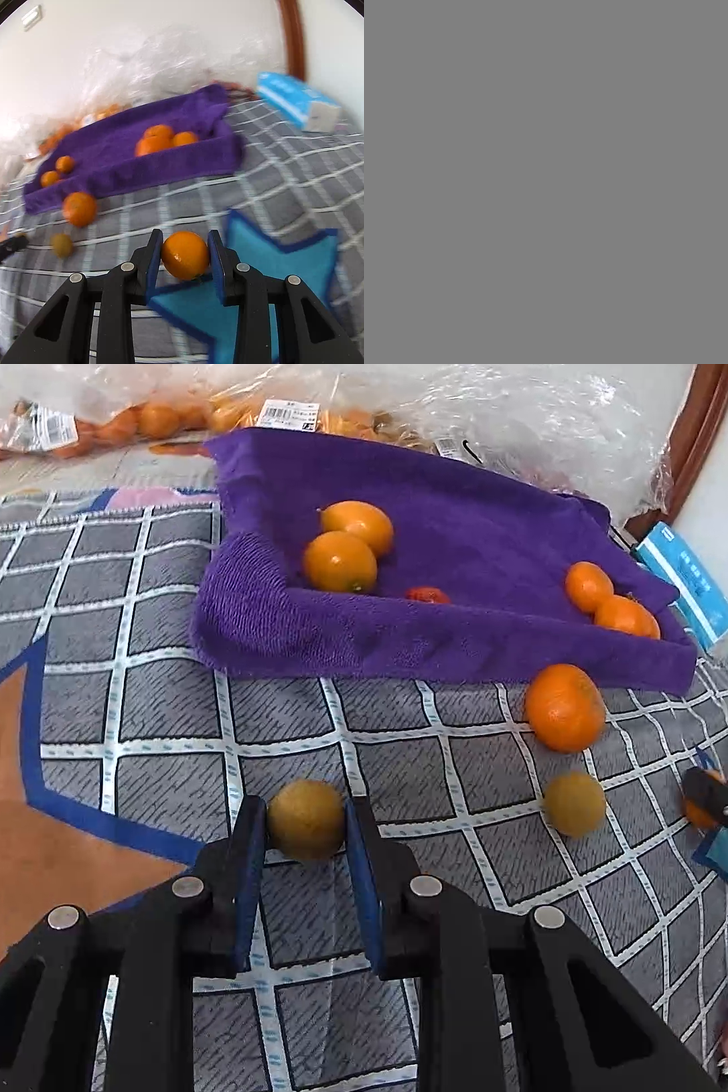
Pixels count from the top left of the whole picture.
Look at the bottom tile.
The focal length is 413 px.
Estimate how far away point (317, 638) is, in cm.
14.5
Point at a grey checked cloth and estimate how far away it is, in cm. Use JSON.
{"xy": [151, 721], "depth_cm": 13.3}
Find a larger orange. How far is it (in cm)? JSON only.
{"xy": [565, 709], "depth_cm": 14.7}
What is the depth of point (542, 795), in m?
0.148
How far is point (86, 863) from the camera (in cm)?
10.3
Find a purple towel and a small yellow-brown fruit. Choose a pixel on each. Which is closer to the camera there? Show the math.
Purple towel: pixel (446, 540), depth: about 24.9 cm
Small yellow-brown fruit: pixel (307, 818), depth: about 10.8 cm
Comparison: 10.8 < 24.9
Answer: small yellow-brown fruit
